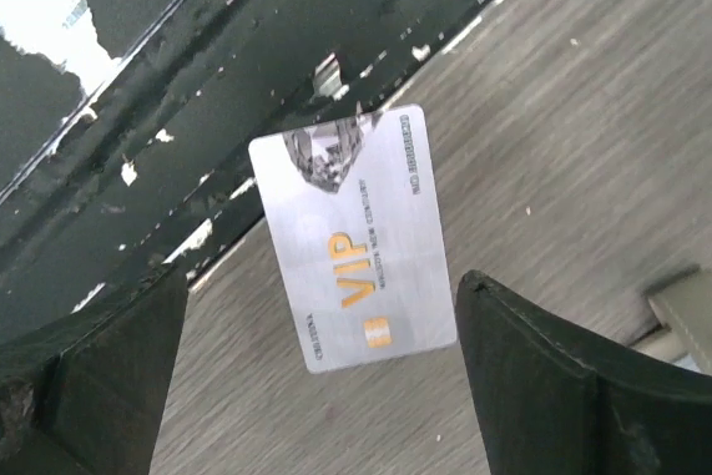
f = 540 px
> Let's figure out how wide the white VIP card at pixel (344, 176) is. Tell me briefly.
roughly 5.4 cm
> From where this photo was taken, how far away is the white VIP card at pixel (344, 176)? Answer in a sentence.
The camera is 16.8 cm from the white VIP card at pixel (344, 176).
